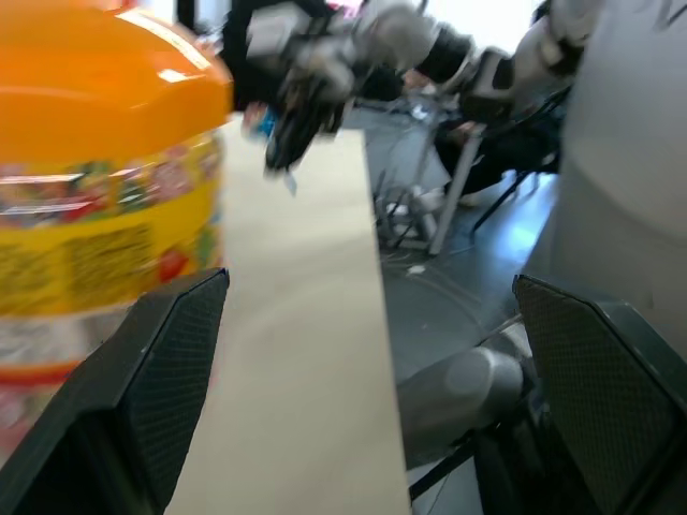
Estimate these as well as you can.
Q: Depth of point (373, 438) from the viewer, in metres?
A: The depth is 0.267 metres.
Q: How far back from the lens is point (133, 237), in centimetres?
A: Somewhere near 14.8 centimetres.
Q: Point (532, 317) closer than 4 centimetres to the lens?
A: no
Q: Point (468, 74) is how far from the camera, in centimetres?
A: Approximately 42.8 centimetres.
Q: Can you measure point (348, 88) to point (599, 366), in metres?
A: It comes to 0.332 metres.
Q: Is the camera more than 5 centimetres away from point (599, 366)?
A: yes
